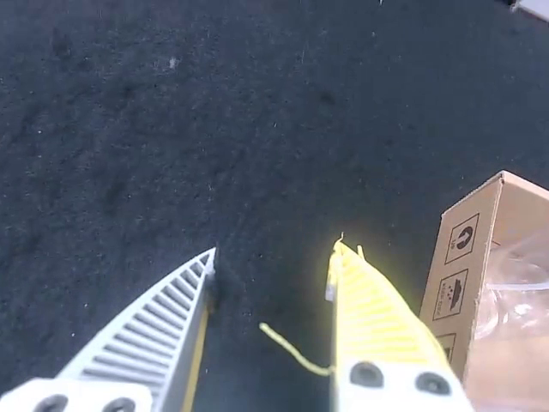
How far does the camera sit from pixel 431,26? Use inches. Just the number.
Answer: 11.5
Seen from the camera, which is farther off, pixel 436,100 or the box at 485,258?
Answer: pixel 436,100
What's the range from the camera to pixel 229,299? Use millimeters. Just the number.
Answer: 195
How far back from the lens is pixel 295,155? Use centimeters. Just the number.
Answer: 23.3
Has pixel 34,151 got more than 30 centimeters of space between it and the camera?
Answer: Nope.
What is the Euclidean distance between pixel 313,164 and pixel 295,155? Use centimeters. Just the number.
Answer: 1.2
